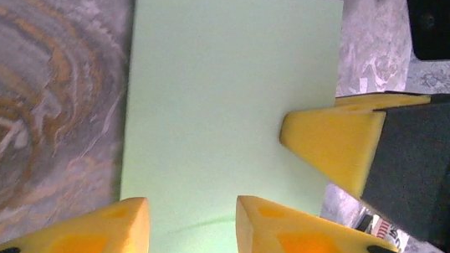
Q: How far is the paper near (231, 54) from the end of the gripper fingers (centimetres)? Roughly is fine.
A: ~7 cm
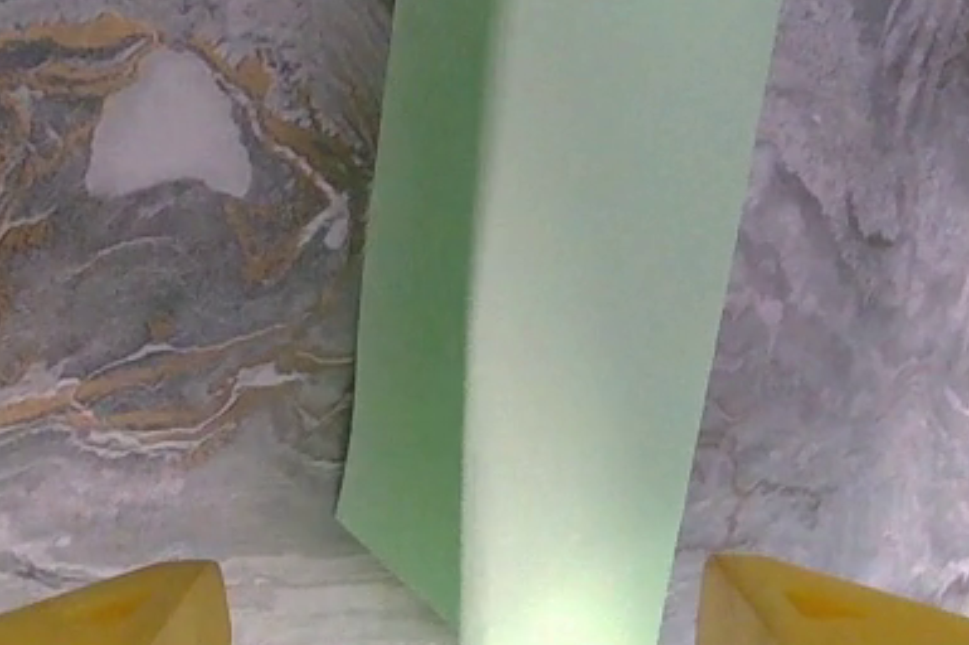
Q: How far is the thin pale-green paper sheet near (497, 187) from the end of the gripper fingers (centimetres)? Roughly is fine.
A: ~6 cm
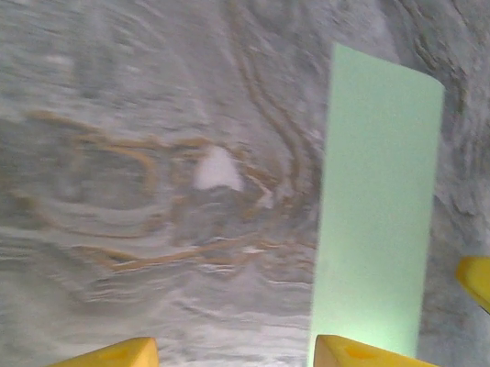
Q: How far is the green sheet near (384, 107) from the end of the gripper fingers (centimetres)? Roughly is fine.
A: ~17 cm
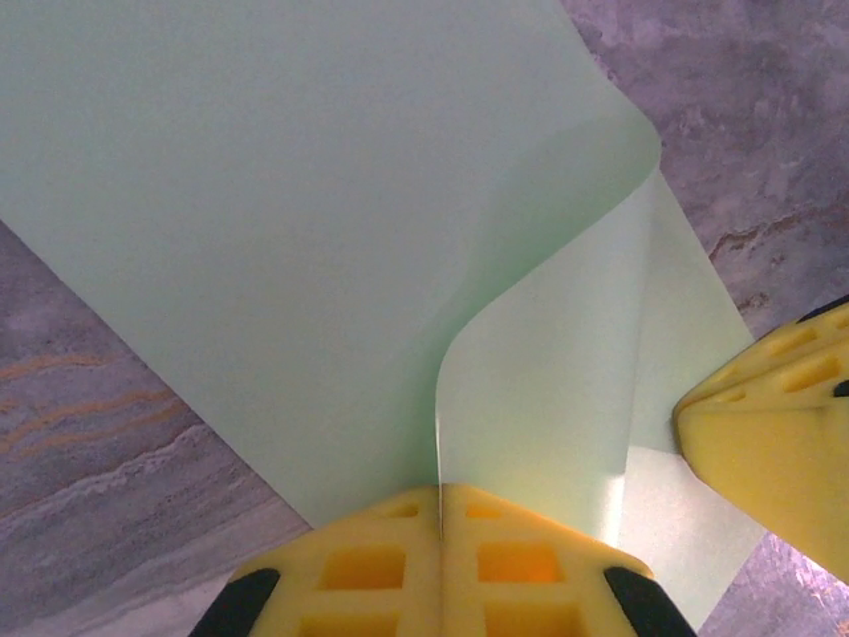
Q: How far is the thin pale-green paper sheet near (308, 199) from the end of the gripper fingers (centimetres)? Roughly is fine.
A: ~6 cm
